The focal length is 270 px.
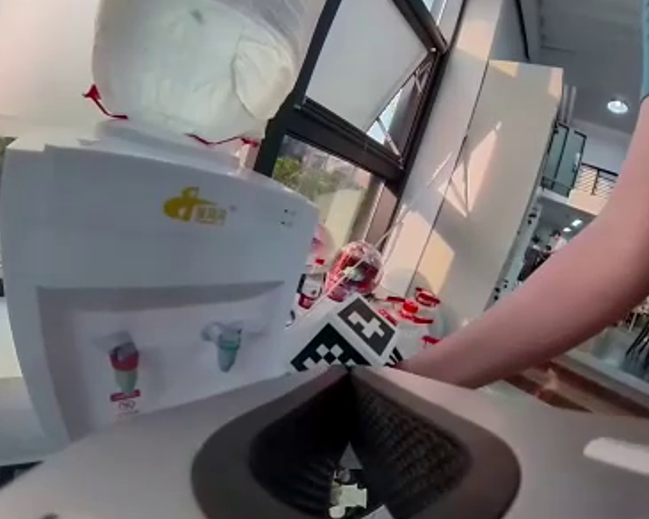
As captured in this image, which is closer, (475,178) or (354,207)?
(475,178)

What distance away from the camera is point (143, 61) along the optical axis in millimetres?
171

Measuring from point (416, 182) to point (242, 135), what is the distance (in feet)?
4.36

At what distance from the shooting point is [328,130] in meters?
0.95

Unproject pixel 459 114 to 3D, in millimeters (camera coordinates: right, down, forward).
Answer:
(731, -787, 1226)

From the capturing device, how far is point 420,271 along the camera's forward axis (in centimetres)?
141.6

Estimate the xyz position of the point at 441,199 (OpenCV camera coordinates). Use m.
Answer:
(0.627, -0.316, 1.324)

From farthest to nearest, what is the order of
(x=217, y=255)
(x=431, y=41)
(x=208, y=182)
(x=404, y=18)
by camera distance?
(x=431, y=41), (x=404, y=18), (x=217, y=255), (x=208, y=182)

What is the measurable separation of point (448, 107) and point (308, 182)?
2.958 feet

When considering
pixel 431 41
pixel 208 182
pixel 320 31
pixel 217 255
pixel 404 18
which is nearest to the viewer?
pixel 208 182

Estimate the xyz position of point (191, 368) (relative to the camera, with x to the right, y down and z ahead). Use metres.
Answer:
(-0.163, 0.135, 0.303)

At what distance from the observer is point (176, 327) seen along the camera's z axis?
0.27 meters

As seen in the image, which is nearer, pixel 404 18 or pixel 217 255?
pixel 217 255

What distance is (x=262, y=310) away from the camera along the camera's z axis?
33.6 centimetres

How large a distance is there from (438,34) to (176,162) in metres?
1.65

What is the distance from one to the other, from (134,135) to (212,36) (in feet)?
0.39

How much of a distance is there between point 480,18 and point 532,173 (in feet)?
3.36

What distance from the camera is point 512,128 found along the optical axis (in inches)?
41.33

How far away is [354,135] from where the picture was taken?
3.447ft

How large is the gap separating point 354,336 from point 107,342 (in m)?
0.22

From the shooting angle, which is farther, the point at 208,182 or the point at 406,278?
the point at 406,278

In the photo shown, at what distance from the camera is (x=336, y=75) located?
3.052 feet

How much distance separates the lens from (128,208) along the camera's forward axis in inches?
6.74
